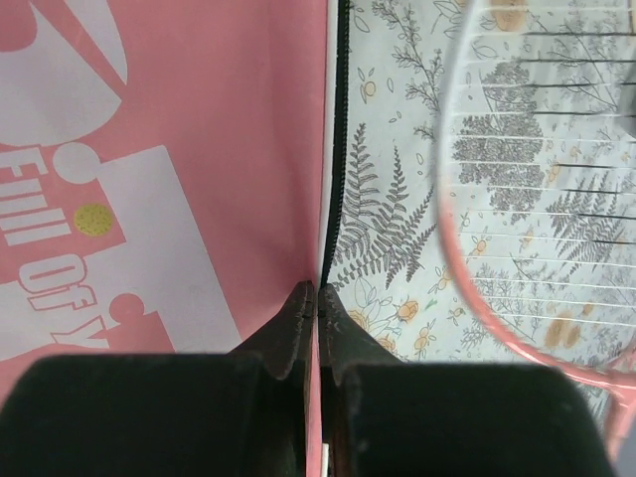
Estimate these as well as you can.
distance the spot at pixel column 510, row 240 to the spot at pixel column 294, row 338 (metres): 0.287
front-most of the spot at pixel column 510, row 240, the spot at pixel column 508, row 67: spot at pixel column 508, row 67
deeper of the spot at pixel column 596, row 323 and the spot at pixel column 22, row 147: spot at pixel column 596, row 323
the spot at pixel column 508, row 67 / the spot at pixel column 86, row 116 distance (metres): 0.255
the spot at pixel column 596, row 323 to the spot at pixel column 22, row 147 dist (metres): 0.567
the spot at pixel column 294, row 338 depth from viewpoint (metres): 0.092
